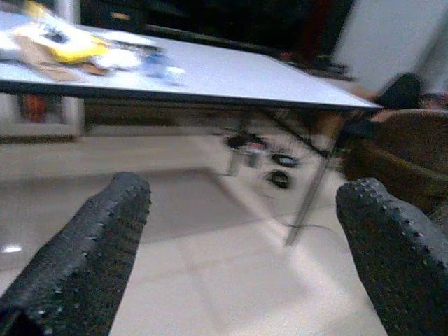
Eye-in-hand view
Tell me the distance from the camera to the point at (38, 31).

Approx. 64.4 centimeters

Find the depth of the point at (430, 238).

Approx. 6.3 centimeters

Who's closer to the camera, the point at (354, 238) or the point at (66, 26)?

The point at (354, 238)

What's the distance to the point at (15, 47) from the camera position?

Approx. 53.5 centimeters

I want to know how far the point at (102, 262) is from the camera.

Approx. 6.6 centimeters

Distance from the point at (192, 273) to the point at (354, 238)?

Approx. 103.8 centimeters

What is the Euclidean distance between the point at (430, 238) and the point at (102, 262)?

Approx. 7.6 centimeters

